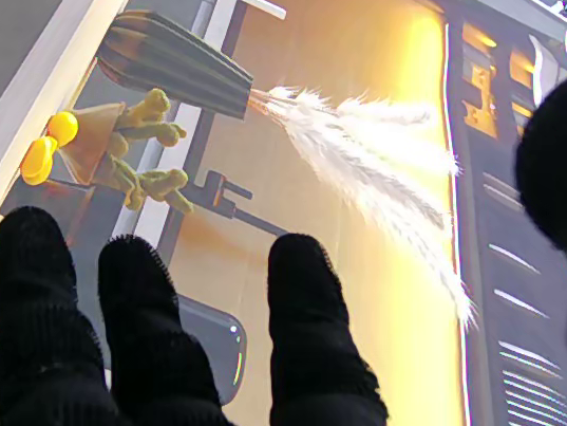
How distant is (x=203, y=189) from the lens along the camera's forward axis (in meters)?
0.607

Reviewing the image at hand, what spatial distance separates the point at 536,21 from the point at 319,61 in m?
0.611

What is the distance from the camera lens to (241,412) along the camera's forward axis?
1.680 ft

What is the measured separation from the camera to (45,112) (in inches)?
21.95

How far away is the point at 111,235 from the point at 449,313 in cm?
38.9

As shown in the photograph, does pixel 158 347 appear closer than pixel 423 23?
Yes

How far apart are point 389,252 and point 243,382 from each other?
0.252 meters

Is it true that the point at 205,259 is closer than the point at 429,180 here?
Yes

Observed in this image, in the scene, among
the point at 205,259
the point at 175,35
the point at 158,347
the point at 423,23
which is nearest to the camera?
the point at 158,347

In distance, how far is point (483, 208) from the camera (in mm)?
823

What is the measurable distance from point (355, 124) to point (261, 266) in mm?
278

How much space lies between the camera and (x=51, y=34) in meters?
0.610

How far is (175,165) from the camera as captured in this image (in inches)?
23.78

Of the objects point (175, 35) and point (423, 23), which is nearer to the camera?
point (175, 35)

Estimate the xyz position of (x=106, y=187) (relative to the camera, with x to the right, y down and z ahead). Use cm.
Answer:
(-17.6, -2.5, 55.0)

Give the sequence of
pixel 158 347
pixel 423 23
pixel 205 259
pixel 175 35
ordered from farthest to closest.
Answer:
pixel 423 23 → pixel 175 35 → pixel 205 259 → pixel 158 347

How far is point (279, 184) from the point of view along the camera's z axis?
66.2 cm

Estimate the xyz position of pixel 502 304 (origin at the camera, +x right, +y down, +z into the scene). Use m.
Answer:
(0.251, 0.106, 0.745)

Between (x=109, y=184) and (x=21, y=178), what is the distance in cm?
8.4

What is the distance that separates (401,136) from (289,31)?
21.3 centimetres

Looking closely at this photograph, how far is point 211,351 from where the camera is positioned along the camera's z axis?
1.721 feet

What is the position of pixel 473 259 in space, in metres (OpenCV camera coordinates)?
(0.225, 0.055, 0.760)

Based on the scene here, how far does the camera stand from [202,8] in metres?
0.752
